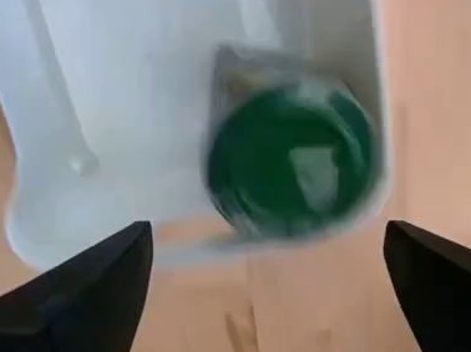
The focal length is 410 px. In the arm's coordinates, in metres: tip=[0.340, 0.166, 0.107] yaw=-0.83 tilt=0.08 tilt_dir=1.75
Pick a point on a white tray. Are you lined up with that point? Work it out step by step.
White tray: at (102, 21)
Where the gripper would land: (268, 141)
Offset right in the image ~ -0.080 m
Offset up in the image ~ 0.059 m
Image right, in the arm's axes = (cos(yaw), sin(yaw)) = (cos(-0.83), sin(-0.83)) = (0.675, -0.738)
Image up, in the arm's axes = (-sin(yaw), cos(yaw)) = (0.738, 0.675)
Move = offset right * image right + offset up * image up = -0.080 * (0.675, -0.738) + 0.059 * (0.738, 0.675) = (-0.010, 0.099) m
Goal = tip + move = (0.340, 0.166) + (-0.010, 0.099) = (0.330, 0.265) m
Distance to move = sqrt((-0.010)**2 + 0.099**2) = 0.100 m
Lined up (within 0.02 m)? 0.100 >= 0.02, so no
